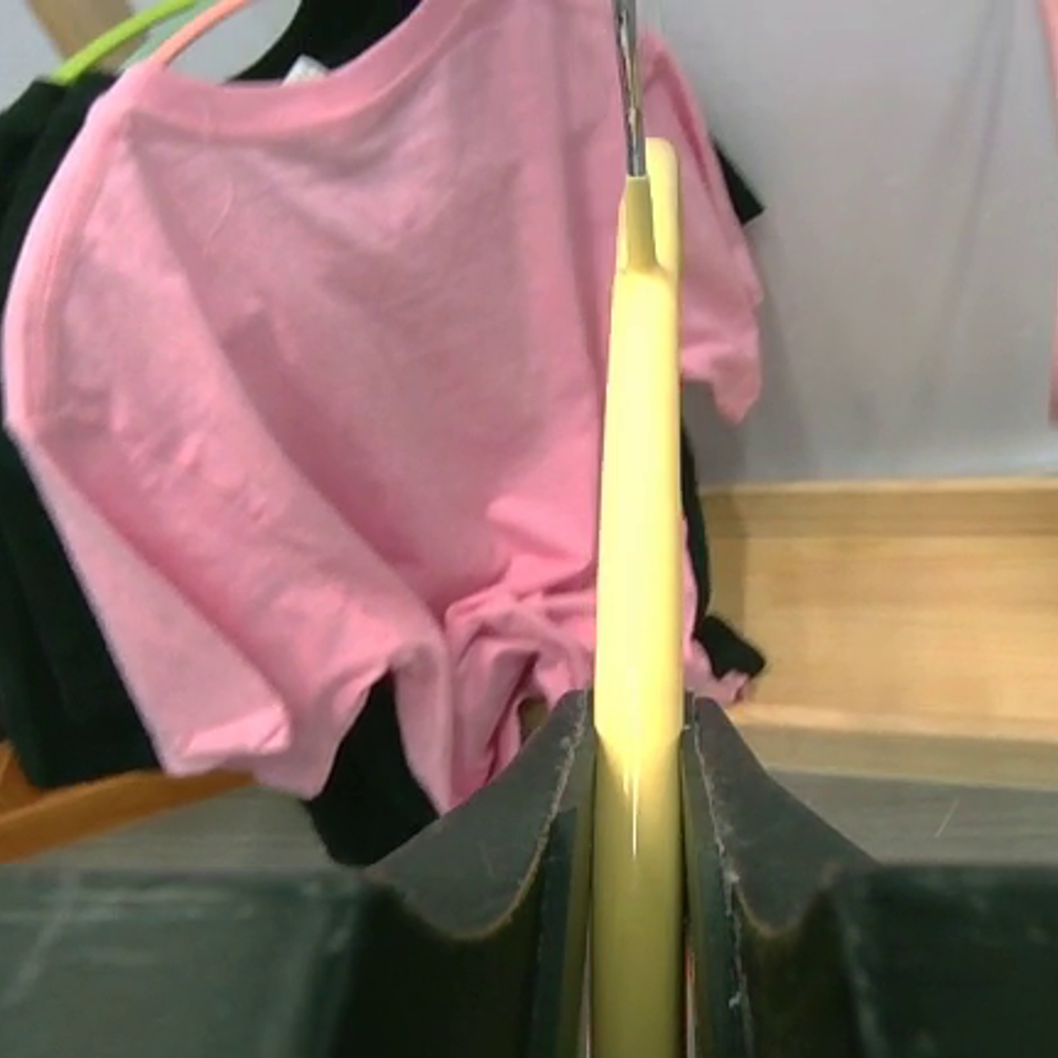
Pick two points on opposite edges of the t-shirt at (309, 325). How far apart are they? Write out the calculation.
Actual size: about 34.9 cm
Opposite edges: (280, 783), (325, 78)
Size in pixels = sqrt((325 - 280)^2 + (783 - 78)^2) = 706 px
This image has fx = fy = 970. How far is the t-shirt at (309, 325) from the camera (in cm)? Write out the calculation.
Distance from the camera = focal length * actual size / size in pixels = 970 * 34.9 / 706 = 48.0 cm
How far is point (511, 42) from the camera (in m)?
0.493
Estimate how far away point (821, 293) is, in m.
0.730
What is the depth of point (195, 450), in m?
0.428
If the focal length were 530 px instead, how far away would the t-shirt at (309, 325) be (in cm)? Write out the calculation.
Distance from the camera = focal length * actual size / size in pixels = 530 * 34.9 / 706 = 26.2 cm
